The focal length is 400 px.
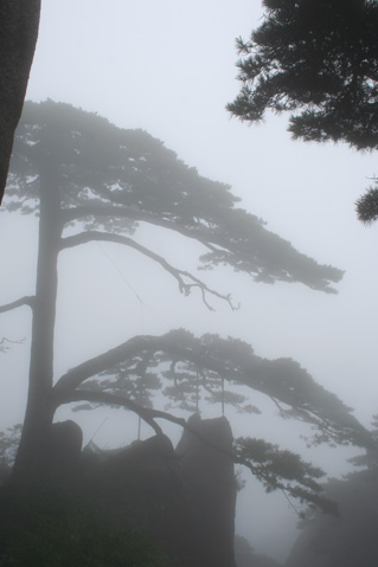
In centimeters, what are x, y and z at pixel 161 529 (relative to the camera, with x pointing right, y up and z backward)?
(-85, -762, -1206)

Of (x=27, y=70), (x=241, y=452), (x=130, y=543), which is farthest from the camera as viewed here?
(x=241, y=452)

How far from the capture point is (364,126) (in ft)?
17.1

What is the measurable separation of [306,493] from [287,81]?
11322mm

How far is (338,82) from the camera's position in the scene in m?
4.91

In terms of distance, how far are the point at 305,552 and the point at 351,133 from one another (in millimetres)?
32561

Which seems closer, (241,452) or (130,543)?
(130,543)

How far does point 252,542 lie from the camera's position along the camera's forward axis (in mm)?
78637

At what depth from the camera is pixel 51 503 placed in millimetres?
9327

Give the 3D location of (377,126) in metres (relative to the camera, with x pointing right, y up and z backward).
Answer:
(2.40, 2.01, -5.24)

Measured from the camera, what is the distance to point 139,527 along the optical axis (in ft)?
35.7

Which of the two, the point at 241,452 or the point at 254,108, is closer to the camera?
the point at 254,108

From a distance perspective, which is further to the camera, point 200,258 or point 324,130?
point 200,258

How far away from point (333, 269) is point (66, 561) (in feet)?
34.9

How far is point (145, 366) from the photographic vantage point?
52.9 ft

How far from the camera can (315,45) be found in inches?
184

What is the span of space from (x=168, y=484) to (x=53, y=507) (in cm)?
575

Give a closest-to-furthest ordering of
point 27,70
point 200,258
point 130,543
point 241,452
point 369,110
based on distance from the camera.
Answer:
point 27,70
point 369,110
point 130,543
point 241,452
point 200,258

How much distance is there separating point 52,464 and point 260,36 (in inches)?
517

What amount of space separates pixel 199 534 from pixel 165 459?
2682mm

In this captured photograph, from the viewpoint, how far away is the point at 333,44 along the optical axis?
15.0 ft

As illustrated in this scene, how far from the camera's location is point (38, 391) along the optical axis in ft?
43.1

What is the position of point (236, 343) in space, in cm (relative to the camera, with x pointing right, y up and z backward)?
(170, -221, -1448)
